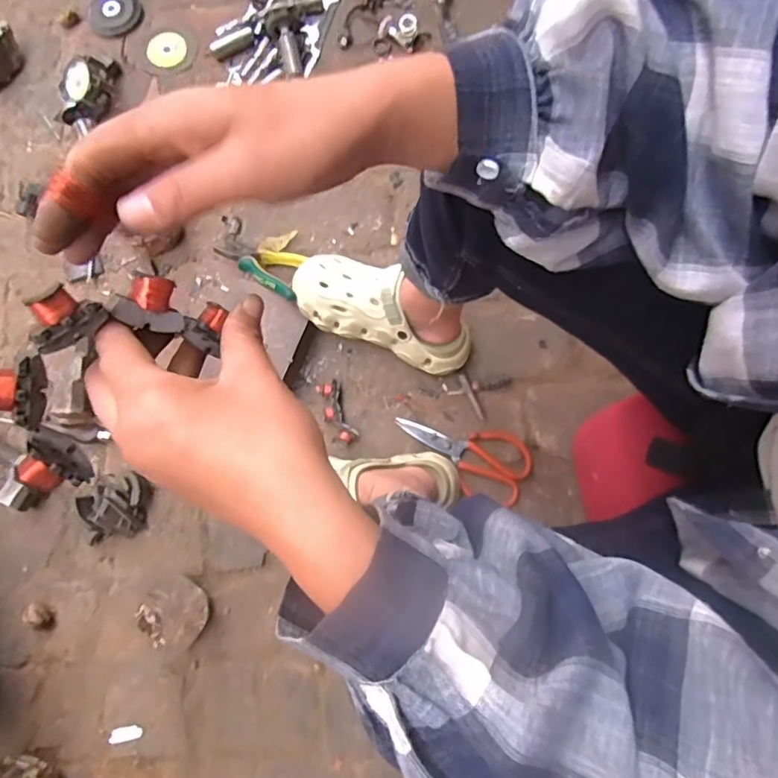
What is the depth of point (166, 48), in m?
0.901
